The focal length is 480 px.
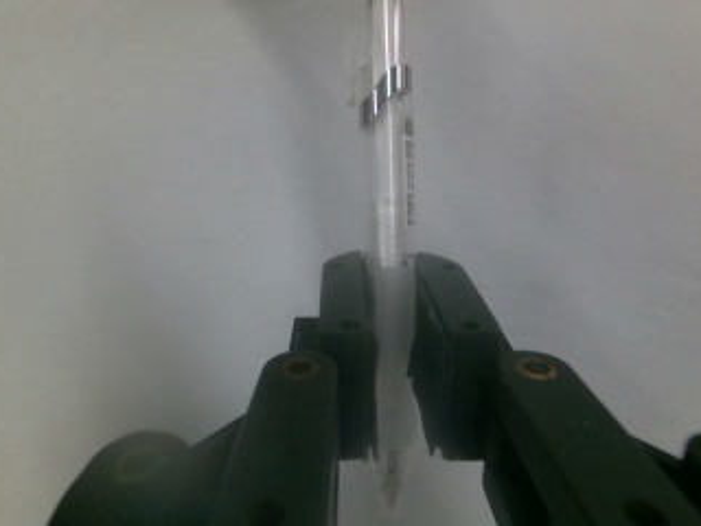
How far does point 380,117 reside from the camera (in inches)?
3.35

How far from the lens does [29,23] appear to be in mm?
201

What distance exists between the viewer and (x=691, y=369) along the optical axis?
14.2 centimetres

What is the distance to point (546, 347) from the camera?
146 millimetres

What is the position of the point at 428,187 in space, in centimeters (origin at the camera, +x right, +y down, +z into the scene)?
(2.7, -2.6, 16.6)

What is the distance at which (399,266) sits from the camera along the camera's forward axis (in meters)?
0.086

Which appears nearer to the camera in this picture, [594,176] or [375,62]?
[375,62]

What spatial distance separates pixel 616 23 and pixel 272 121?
138 millimetres

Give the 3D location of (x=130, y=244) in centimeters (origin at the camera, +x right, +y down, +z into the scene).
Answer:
(-7.7, -0.7, 16.6)

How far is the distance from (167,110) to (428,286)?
142 mm

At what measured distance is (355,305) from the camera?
82mm

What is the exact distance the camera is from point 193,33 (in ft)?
0.634

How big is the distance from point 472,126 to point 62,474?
178mm

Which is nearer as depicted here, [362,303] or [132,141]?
[362,303]

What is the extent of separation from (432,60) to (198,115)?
0.092 metres

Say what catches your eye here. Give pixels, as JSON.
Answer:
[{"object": "clear plastic pen", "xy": [386, 209]}]

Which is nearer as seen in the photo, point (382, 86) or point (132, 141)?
point (382, 86)

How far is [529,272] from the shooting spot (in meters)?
0.154
